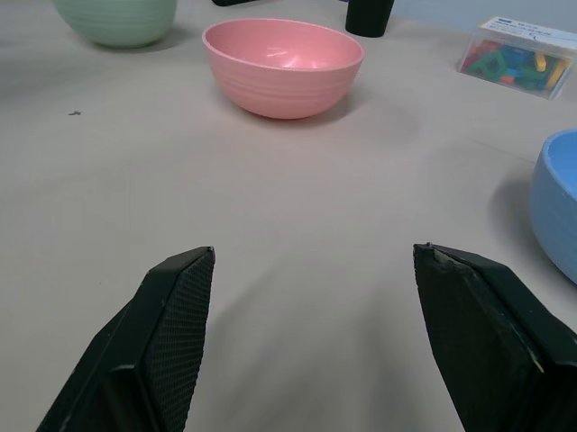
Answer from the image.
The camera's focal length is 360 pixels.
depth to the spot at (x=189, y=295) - 79 mm
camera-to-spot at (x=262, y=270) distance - 180 mm
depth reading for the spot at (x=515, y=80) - 433 mm
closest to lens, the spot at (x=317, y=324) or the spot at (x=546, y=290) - the spot at (x=317, y=324)
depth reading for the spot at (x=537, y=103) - 409 mm
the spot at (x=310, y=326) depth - 157 mm
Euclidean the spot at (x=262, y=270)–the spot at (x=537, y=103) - 413 mm
